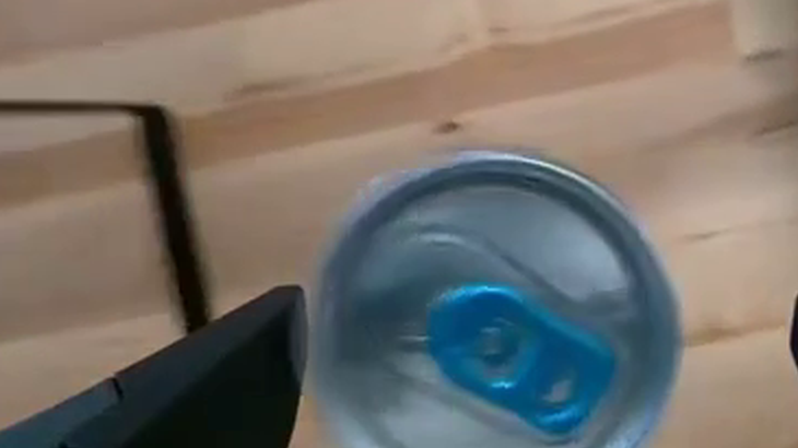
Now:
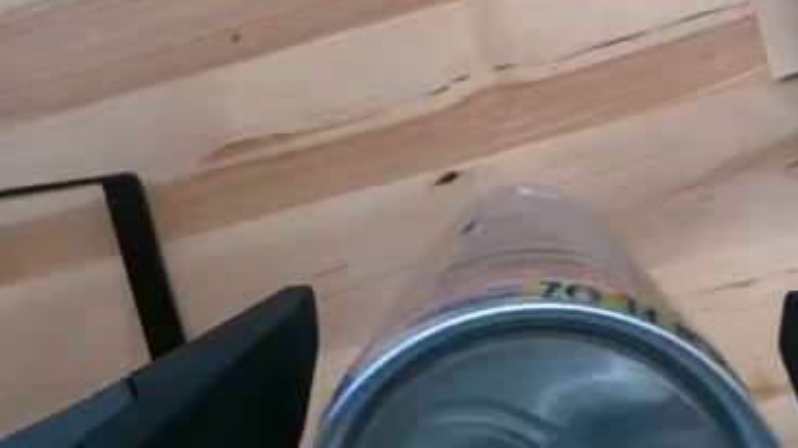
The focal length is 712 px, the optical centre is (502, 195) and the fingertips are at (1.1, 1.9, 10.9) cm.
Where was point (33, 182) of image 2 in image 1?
[69, 99]
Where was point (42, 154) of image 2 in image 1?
[80, 78]
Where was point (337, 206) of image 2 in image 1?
[347, 146]
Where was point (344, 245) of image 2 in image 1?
[351, 182]
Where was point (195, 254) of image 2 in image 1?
[217, 182]
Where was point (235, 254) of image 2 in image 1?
[253, 184]
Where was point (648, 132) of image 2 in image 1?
[627, 96]
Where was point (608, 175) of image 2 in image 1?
[591, 133]
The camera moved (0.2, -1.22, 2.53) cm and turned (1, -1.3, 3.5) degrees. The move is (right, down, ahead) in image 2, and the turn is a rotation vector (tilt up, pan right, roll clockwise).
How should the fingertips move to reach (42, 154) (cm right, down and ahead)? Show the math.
Match in image 1: (80, 78)
Lens distortion: small
Corrected for the turn = (80, 78) rotated by (-1, 1.3, -3.5) degrees = (97, 117)
Parallax in x = 97 - 42 = 55 px
Pixels from centre = 97 - 502 = -405 px
Depth = (focal length · move right - pixels from centre · move ahead) / parallax = (712 · 0.2 - (-405) · 2.53) / 55 = (142.4 - (-1024.65)) / 55 = 1167.05 / 55 = 21.2 cm
Right of the camera ≈ -13.9 cm
Down from the camera ≈ -1.2 cm
From the fingertips = (right, down, depth) - fingertips = (-13.9, -1.2, 21.2) - (1.1, 1.9, 10.9) = (-15.0, -3.1, 10.3) cm
Is that point where the fingertips would close? no
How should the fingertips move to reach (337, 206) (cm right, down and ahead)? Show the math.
Match in image 1: (347, 146)
Lens distortion: small
Corrected for the turn = (347, 146) rotated by (-1, 1.3, -3.5) degrees = (362, 168)
Parallax in y = 168 - 206 = -38 px
Pixels from centre = 168 - 195 = -27 px
Depth = (focal length · move down - pixels from centre · move ahead) / parallax = (712 · (-1.22) - (-27) · 2.53) / (-38) = (-868.64 - (-68.31)) / (-38) = -800.33 / (-38) = 21.1 cm
Right of the camera = (x - centre x) · depth / focal length = (337 - 502) · 21.1 / 712 = -4.9 cm
Down from the camera = (y - centre y) · depth / focal length = (206 - 195) · 21.1 / 712 = 0.3 cm
From the fingertips = (right, down, depth) - fingertips = (-4.9, 0.3, 21.1) - (1.1, 1.9, 10.9) = (-6.0, -1.6, 10.2) cm
Is that point where the fingertips would close? no
